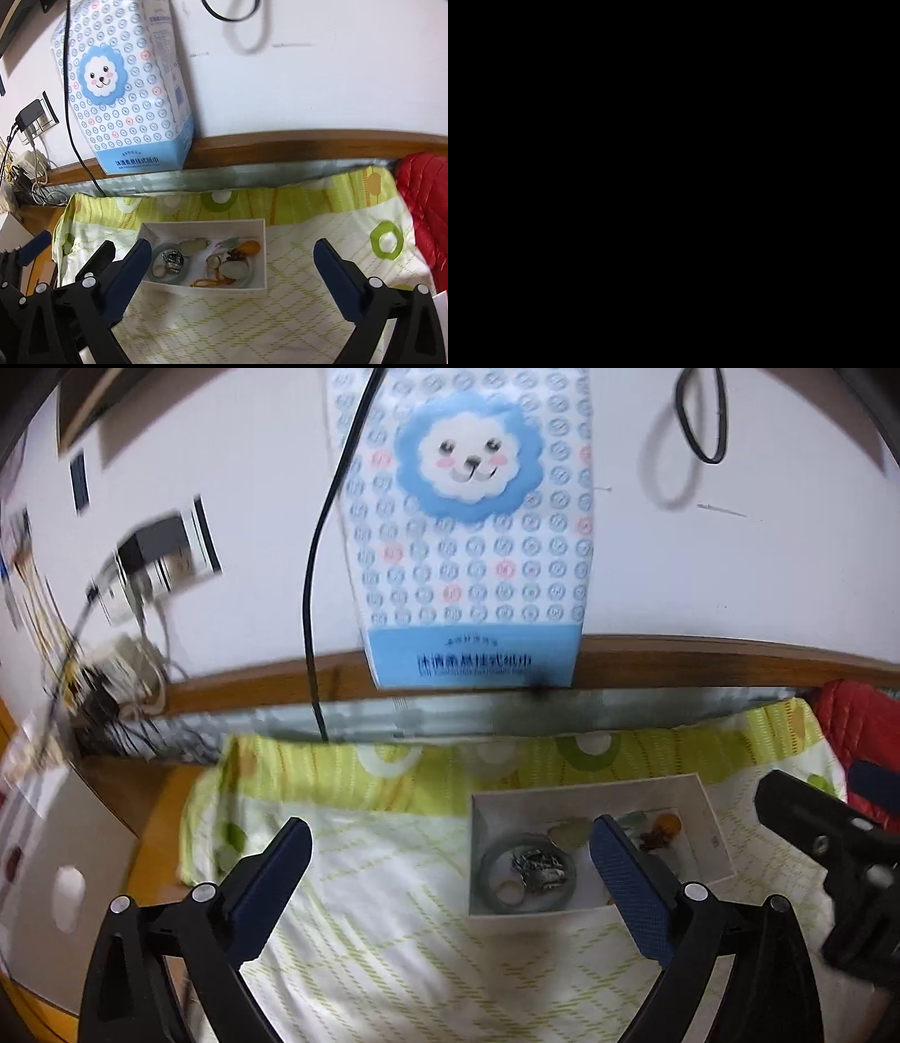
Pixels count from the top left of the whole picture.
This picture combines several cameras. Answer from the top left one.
- Determine the distance from the wooden ledge near (330, 141) to the blue lion-print tissue pack near (122, 82). (in inches) Digits only.
= 11.1
- When you look at this picture and think about how far things are from the camera, which would you say is nearer, the green patterned cloth near (227, 322) or the pale pendant near (193, 245)?
= green patterned cloth
- Depth to the surface at (311, 305), please. (in inches) Digits only.
= 7.4
- What's the straight distance from the green patterned cloth near (227, 322) over to the pale pendant near (193, 245) (inches)? Digits only.
= 4.9
- Depth reading at the surface at (98, 88) (inches)? Digits only.
= 7.1
- Distance, the surface at (98, 88) to the surface at (311, 305) (inches)? Digits only.
= 14.5
- Looking at this photo, what's the depth of the surface at (363, 86) (inches)? Digits only.
= 8.4
